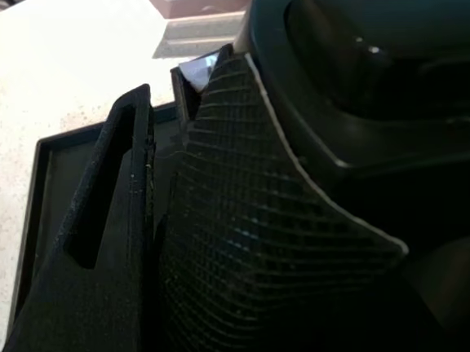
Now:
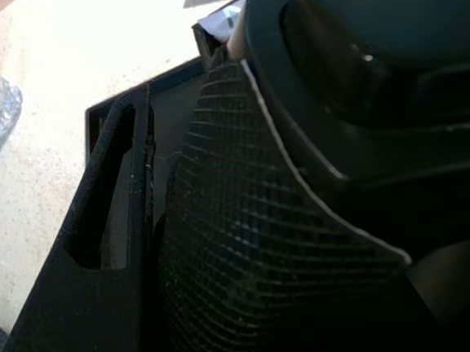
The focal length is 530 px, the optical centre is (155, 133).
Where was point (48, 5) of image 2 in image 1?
[16, 31]
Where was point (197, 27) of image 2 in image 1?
[176, 71]
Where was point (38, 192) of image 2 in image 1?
out of view
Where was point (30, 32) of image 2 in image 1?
out of view
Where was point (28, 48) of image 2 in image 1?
out of view
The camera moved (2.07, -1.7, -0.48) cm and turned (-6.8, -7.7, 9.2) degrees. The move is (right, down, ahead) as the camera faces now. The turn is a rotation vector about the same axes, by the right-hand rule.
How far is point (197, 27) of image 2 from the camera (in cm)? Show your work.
In image 1: (176, 71)
Lens distortion: small
Corrected for the turn = (176, 71) rotated by (6.8, 7.7, -9.2) degrees = (233, -4)
Disparity in x = 233 - 197 = 36 px
Pixels from centre = 233 - 155 = 78 px
Depth = (focal length * move right - pixels from centre * move ahead) / disparity = (530 * 2.07 - 78 * (-0.48)) / 36 = (1097.1 - (-37.44)) / 36 = 1134.54 / 36 = 31.5 cm
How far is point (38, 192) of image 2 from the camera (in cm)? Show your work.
In image 1: out of view, so can't triangulate
Estimated depth: about 53.5 cm
